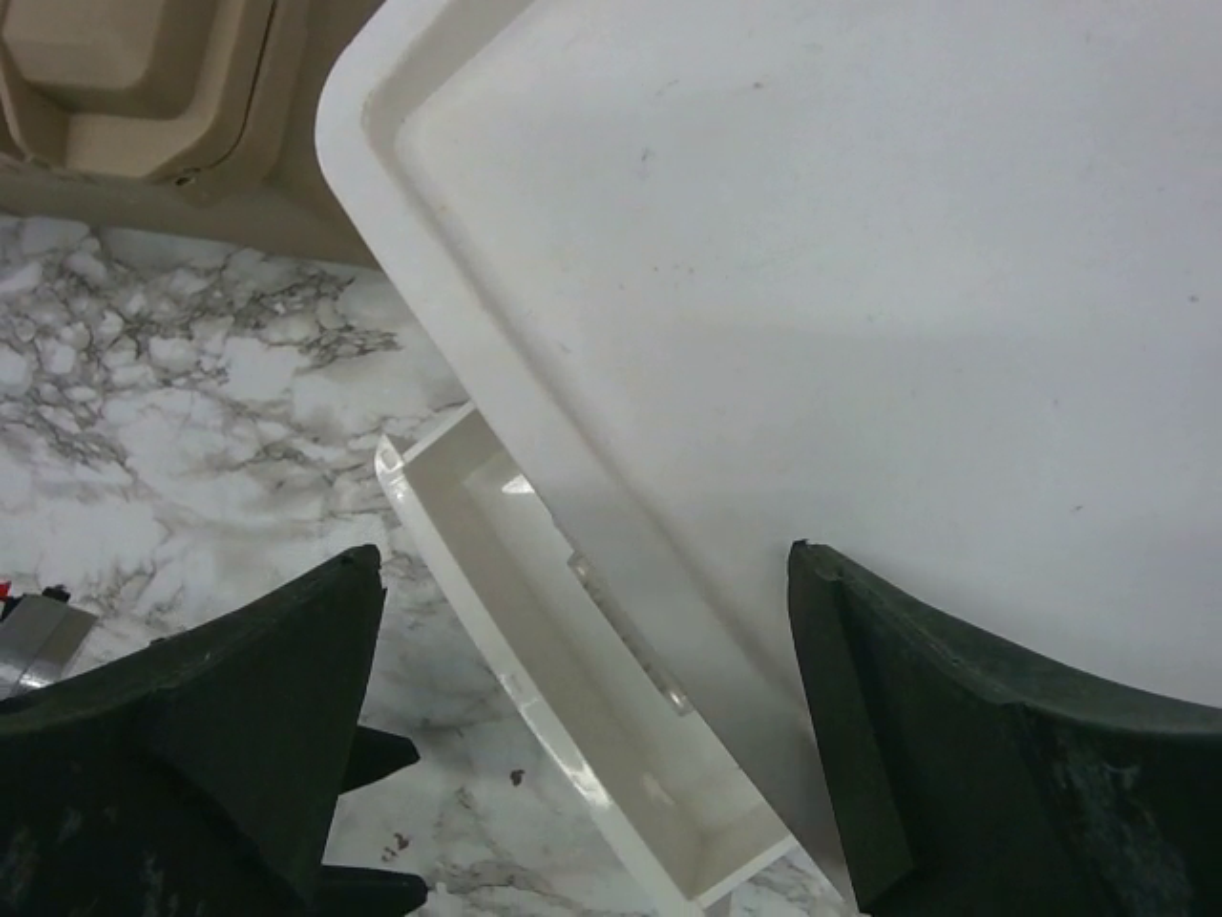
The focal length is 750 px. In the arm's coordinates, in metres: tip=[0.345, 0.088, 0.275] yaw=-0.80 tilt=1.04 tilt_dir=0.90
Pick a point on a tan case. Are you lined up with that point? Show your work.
Tan case: pixel (159, 113)
Where the gripper would land if lowered straight down: (595, 562)
Gap right in the picture ≈ -0.175 m
Gap up in the picture ≈ 0.167 m
Picture right, in the arm's axes = (cos(yaw), sin(yaw)) = (cos(-0.80), sin(-0.80)) = (0.697, -0.717)
Picture up, in the arm's axes = (-sin(yaw), cos(yaw)) = (0.717, 0.697)
Move = gap right × picture right + gap up × picture up = -0.175 × (0.697, -0.717) + 0.167 × (0.717, 0.697) = (-0.002, 0.242) m
Goal = tip + move = (0.345, 0.088) + (-0.002, 0.242) = (0.343, 0.330) m
Distance to move = √((-0.002)² + 0.242²) = 0.242 m
Lined up (within 0.02 m)? 0.242 ≥ 0.02, so no
